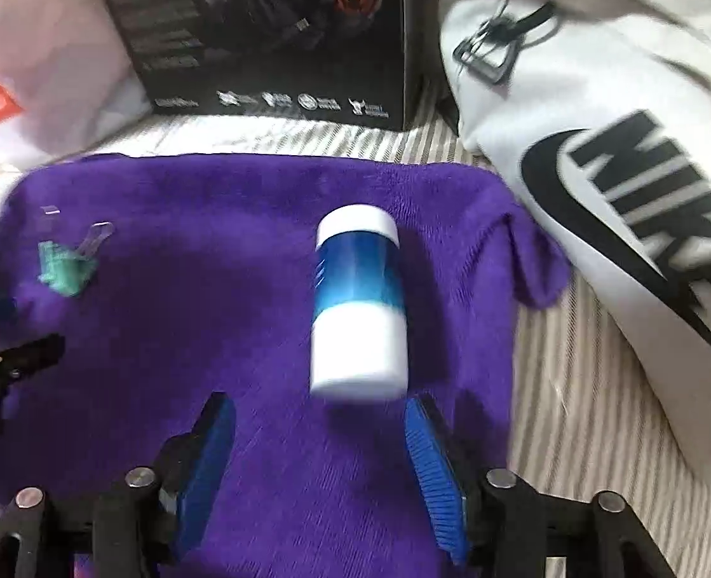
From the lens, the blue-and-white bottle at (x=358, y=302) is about 14 cm away.
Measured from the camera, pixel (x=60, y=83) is 20 cm away.
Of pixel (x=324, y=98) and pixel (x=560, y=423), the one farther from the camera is pixel (x=324, y=98).
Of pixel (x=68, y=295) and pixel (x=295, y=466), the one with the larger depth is pixel (x=68, y=295).
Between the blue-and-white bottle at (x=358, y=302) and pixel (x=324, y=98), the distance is 16 cm.
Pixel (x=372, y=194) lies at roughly 18 cm from the camera.
